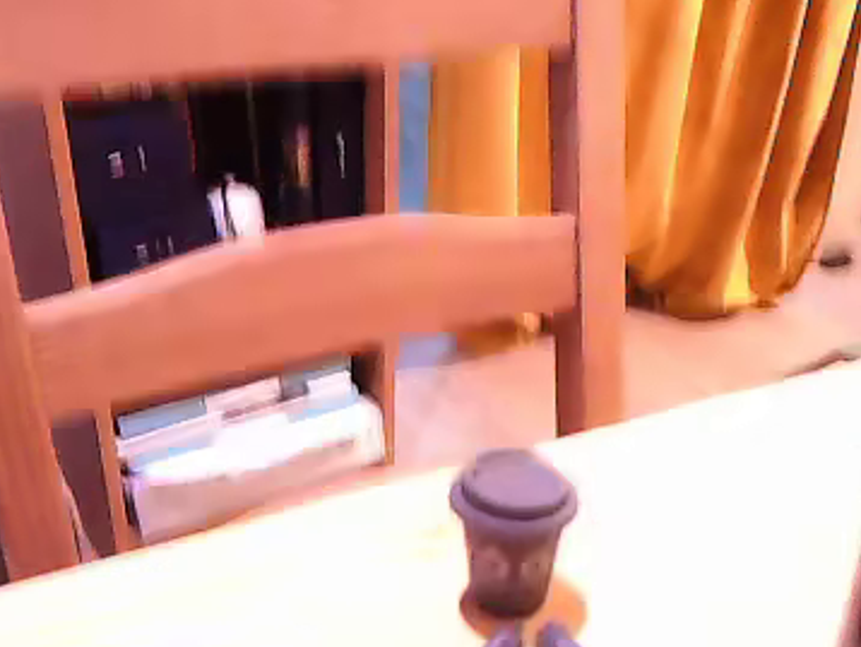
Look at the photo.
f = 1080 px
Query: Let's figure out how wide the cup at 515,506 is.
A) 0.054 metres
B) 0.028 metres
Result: B)
